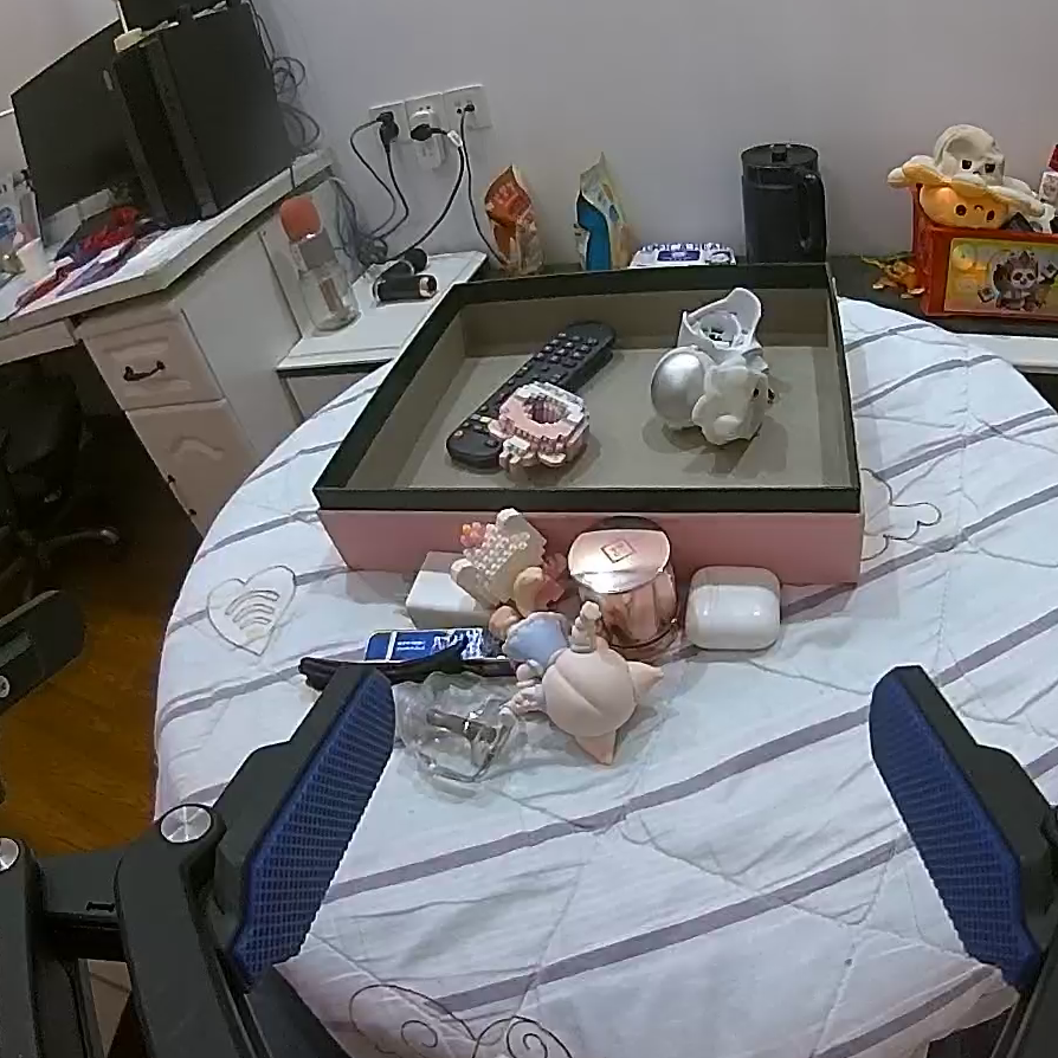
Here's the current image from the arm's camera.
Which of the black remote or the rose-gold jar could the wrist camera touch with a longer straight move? the black remote
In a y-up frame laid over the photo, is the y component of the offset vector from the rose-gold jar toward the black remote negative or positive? positive
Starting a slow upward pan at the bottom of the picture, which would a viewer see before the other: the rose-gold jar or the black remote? the rose-gold jar
